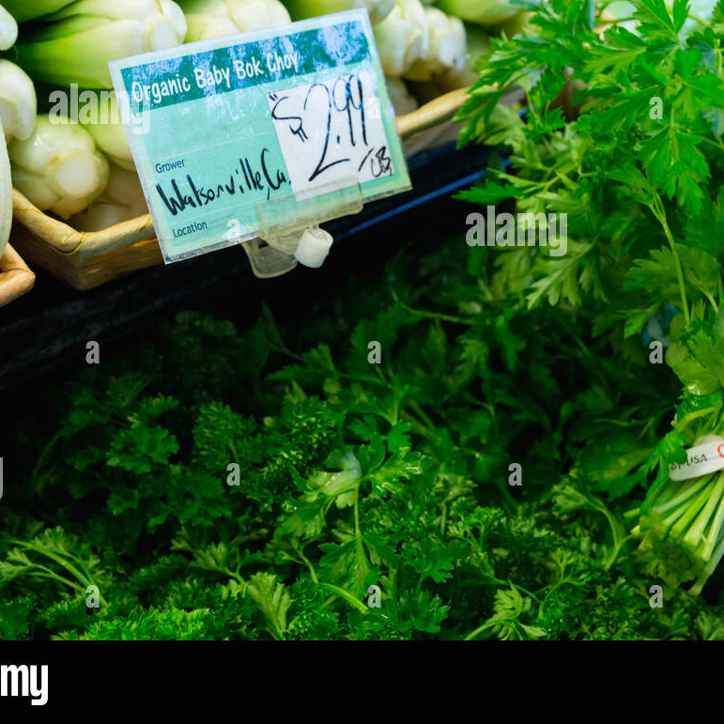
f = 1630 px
The plastic sign holder at pixel [261, 139] is at a depth of 82.6 cm.
In this image, the depth of the wicker basket at pixel [141, 236] is roughly 81.4 cm.
The range from the camera to point [152, 74] is 80.1 cm.
Point [235, 377] is at a depth of 87.9 cm.
